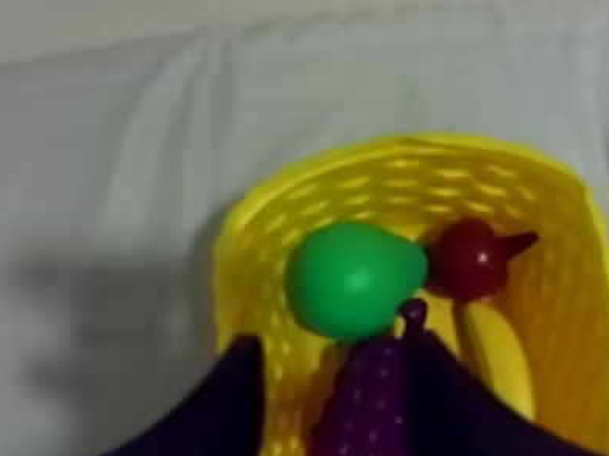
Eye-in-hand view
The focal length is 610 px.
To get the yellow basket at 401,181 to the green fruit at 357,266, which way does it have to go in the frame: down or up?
Down.
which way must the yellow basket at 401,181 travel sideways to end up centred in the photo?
Left.
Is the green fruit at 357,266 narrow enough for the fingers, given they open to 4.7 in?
Yes.
